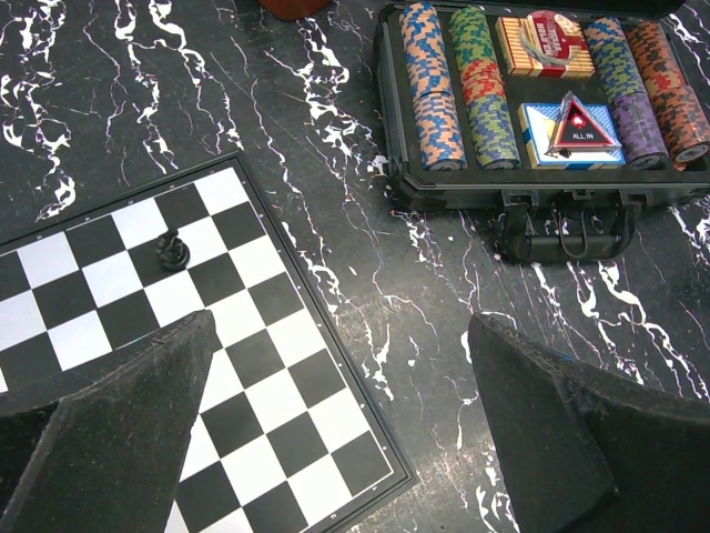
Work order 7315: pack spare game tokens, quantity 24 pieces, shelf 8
Along the camera's optical axis, how much farther is the case at <444, 191> than the spot at pixel <594, 384>? Tell me briefly.

That's about 0.294 meters.

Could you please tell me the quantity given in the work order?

24 pieces

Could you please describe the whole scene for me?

A black-and-white checkered board with a single black chess piece on it lies on a dark surface with white marble veining. At the upper right is an open black case holding rows of colourful poker chips and two packs that look like playing cards. Two dark gripper fingers reach in from the bottom of the view.

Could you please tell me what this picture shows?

A gripper's two dark fingers are above a black marble-patterned surface with a checkered board holding one black chess piece, and an open black case of poker chips and cards.

Estimate the camera's range to the spot at pixel <575, 209>. Tell me briefly.

Somewhere near 0.413 meters.

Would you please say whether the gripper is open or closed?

Open

